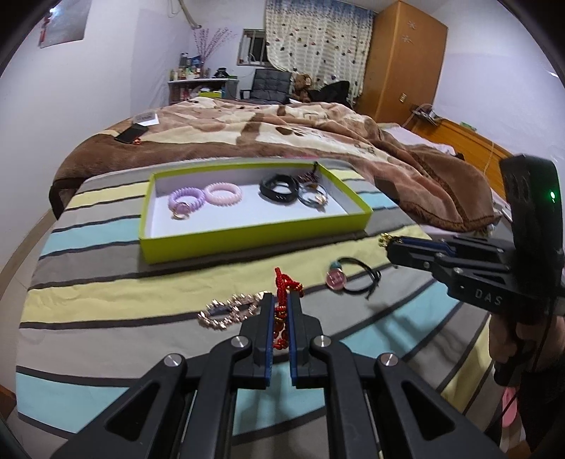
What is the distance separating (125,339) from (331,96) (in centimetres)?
256.3

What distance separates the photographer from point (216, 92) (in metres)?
1.85

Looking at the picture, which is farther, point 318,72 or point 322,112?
point 318,72

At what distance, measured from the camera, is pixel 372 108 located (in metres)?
1.66

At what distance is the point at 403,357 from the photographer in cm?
15.3

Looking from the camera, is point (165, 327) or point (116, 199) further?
point (116, 199)

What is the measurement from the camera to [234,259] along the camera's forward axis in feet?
0.70

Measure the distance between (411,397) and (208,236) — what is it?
0.623ft

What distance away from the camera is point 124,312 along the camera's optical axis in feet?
0.48

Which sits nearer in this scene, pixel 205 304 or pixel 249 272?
pixel 205 304

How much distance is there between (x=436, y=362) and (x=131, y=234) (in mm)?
358

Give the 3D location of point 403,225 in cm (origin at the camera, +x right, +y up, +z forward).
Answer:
(20.3, 2.8, 31.6)

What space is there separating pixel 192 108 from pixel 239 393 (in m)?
1.24

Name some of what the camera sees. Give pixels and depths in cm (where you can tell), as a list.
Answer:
- lime-green tray [247, 244]: 22.0 cm
- black band [279, 187]
- wardrobe [403, 60]
- pink charm [337, 277]: 20.5 cm
- phone [131, 133]: 61.2 cm
- pink coil band [223, 193]

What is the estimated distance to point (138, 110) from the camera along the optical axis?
144.0cm

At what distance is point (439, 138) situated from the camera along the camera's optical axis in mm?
1242

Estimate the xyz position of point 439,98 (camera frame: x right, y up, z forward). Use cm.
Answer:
(148.7, 134.2, 125.8)

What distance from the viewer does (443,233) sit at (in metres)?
0.55
